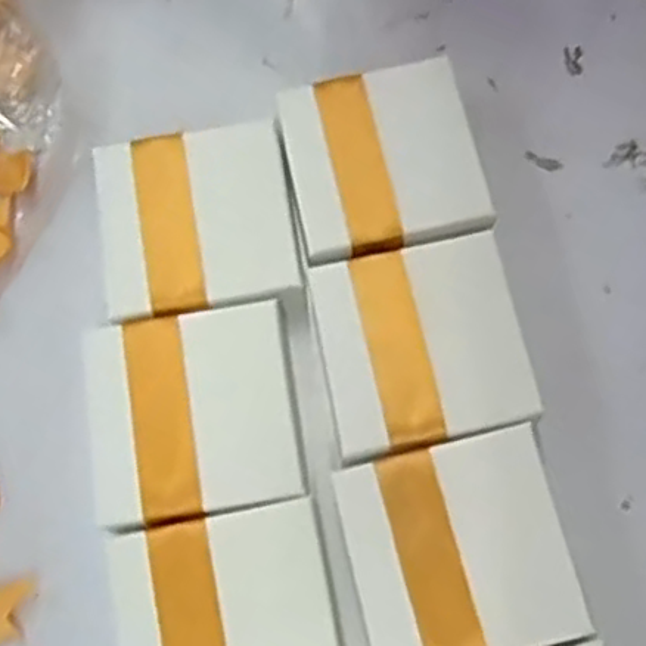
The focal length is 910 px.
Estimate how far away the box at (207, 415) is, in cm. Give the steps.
Endpoints: (90, 433), (291, 401)
Physical size ~ 7.2 cm
Size in the image = sqrt((291 - 90)**2 + (433 - 401)**2) = 204 px
Distance from the camera = focal length * physical size / size in the image = 910 * 7.2 / 204 = 32.1 cm
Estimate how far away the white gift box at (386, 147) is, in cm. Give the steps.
Endpoints: (291, 184), (475, 144)
Physical size ~ 7.2 cm
Size in the image = sqrt((475 - 291)**2 + (184 - 144)**2) = 188 px
Distance from the camera = focal length * physical size / size in the image = 910 * 7.2 / 188 = 34.9 cm
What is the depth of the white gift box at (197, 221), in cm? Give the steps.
Endpoints: (101, 236), (290, 205)
Physical size ~ 7.2 cm
Size in the image = sqrt((290 - 101)**2 + (236 - 205)**2) = 192 px
Distance from the camera = focal length * physical size / size in the image = 910 * 7.2 / 192 = 34.1 cm
